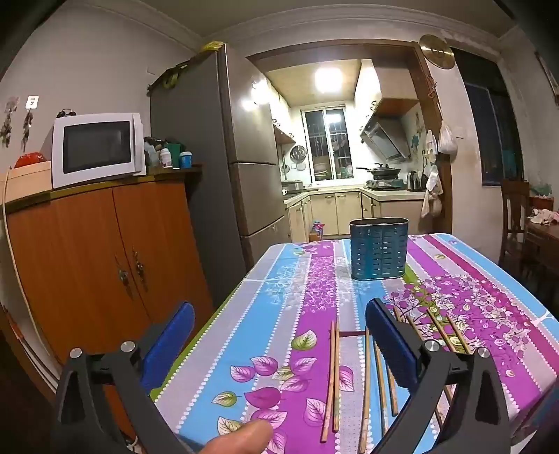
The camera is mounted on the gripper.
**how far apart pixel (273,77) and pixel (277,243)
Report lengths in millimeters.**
2157 mm

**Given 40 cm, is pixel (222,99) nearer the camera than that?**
Nope

